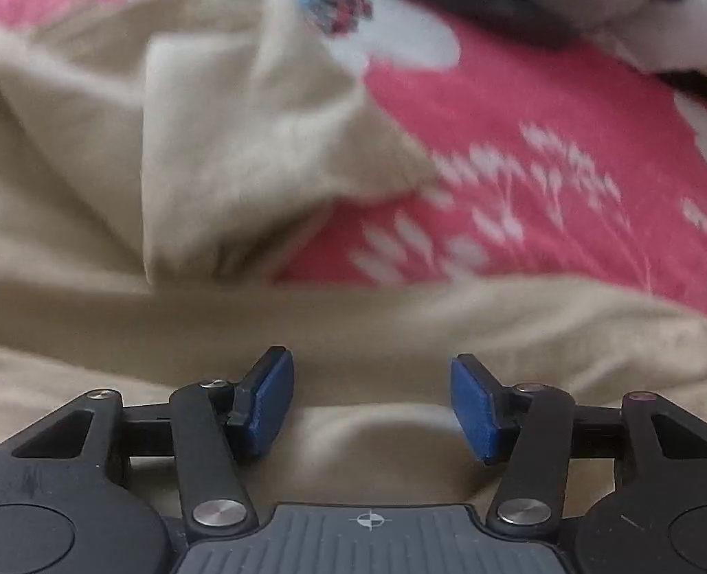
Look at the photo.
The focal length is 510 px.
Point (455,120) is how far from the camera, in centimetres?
Approx. 28.6cm
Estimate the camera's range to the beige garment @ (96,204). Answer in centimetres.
Approx. 16.8cm
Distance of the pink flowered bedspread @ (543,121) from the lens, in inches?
Approx. 12.5in
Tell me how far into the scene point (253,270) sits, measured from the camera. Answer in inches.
Approx. 7.1in
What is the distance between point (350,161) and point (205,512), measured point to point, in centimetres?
Approx. 16.2cm
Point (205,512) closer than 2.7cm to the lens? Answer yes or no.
No
